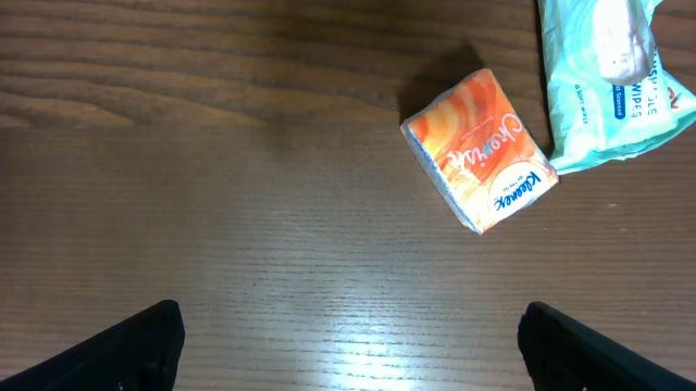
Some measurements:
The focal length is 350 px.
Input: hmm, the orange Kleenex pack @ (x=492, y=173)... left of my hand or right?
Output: Right
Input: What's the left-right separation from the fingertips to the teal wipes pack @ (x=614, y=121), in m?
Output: Right: 0.136 m
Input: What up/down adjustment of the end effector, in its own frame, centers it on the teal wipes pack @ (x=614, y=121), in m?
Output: Up: 0.028 m
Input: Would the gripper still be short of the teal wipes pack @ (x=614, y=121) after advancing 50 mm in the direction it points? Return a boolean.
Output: True
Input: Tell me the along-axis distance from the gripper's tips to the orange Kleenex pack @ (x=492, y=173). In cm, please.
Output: 9.8 cm
